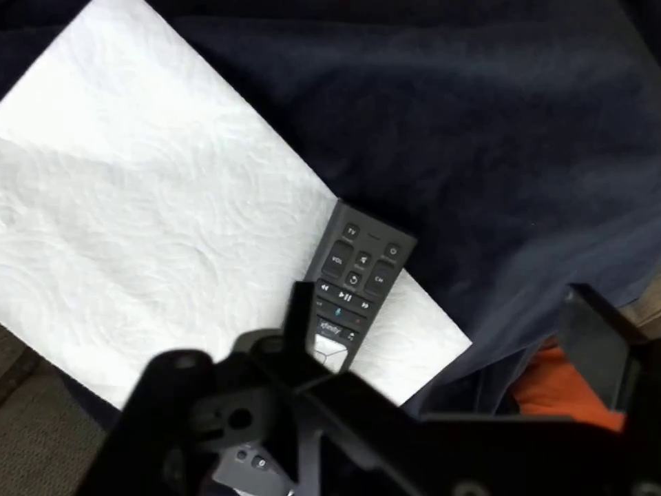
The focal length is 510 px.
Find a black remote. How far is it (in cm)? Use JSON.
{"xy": [360, 275], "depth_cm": 29.3}
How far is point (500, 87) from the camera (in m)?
0.302
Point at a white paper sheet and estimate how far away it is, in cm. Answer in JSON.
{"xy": [173, 207], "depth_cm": 28.1}
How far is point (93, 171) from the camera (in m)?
0.273
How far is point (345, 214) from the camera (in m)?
0.288
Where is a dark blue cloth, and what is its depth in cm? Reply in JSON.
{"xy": [483, 137], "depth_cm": 30.9}
